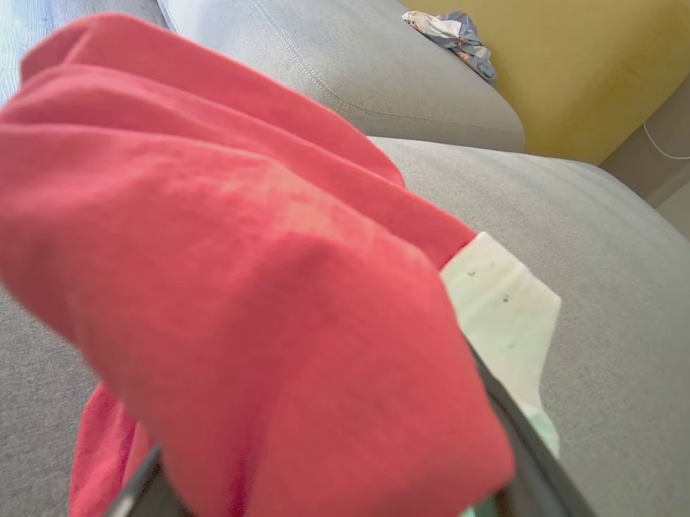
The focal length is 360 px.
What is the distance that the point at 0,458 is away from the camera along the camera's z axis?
0.120 m

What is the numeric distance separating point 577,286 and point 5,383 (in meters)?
0.399

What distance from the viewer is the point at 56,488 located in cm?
12.0

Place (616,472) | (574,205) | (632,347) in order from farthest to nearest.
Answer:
(574,205) → (632,347) → (616,472)

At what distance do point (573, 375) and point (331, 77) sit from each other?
46.5 cm

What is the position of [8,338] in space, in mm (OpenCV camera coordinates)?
(-141, 34, 145)

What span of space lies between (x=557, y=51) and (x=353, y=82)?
51.2 cm

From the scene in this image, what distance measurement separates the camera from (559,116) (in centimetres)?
74.2

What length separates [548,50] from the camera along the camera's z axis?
0.741 metres

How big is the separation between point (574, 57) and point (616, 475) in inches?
31.32

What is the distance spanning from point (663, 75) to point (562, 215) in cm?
56.9

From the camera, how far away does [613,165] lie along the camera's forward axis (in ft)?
2.915

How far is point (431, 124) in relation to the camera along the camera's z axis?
22.79 inches

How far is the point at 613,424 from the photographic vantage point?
0.234 meters

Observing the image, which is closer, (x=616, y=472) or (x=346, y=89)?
(x=616, y=472)

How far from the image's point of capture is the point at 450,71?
669 mm

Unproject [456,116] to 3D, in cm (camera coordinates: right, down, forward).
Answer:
(19.1, -24.3, 61.0)

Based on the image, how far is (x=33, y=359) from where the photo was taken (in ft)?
0.472

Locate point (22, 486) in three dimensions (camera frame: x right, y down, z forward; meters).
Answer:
(-0.111, 0.078, 0.117)

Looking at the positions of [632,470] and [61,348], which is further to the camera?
[632,470]

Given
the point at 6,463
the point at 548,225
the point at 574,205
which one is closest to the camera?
the point at 6,463

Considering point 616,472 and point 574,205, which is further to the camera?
point 574,205

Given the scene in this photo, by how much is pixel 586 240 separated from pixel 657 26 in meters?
0.566
